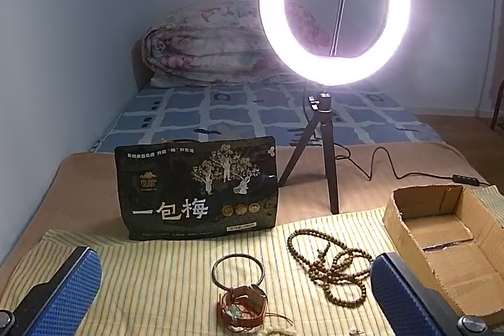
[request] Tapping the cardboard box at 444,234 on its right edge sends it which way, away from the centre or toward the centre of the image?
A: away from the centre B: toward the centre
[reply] B: toward the centre
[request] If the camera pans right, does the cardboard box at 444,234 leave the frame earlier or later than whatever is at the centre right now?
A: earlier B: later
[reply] B: later
